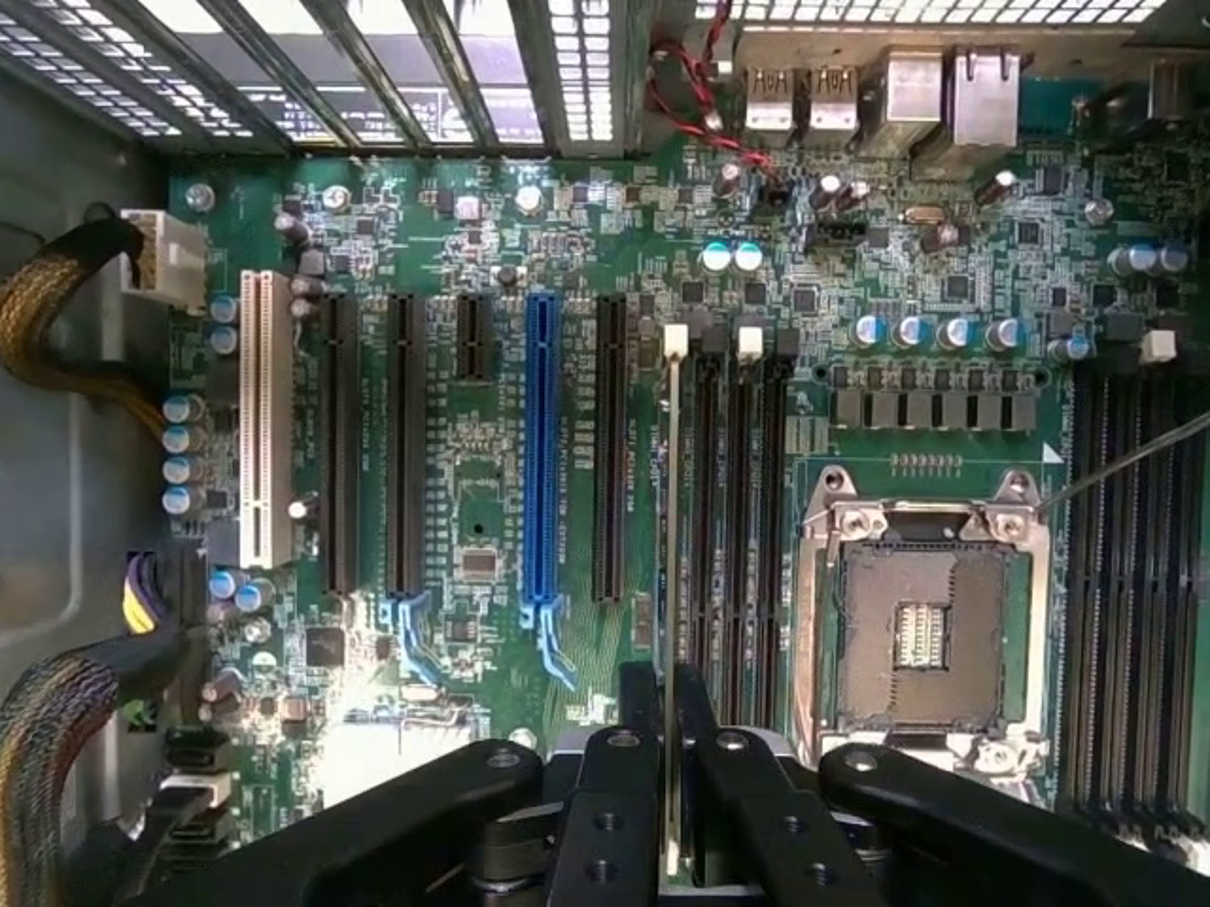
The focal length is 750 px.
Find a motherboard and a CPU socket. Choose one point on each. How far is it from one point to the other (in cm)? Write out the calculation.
Motherboard: at (490, 492), depth ~ 22.7 cm
CPU socket: at (921, 615), depth ~ 22.4 cm
Offset in the image plane ~ 13.6 cm
Depth offset = 22.7 - 22.4 = 0.3 cm
Straight-line distance = sqrt(offset in the image plane**2 + depth offset**2) = sqrt(13.6**2 + 0.3**2) = 13.6 cm
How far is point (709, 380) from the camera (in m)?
0.218
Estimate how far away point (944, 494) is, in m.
0.224
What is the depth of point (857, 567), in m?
0.223
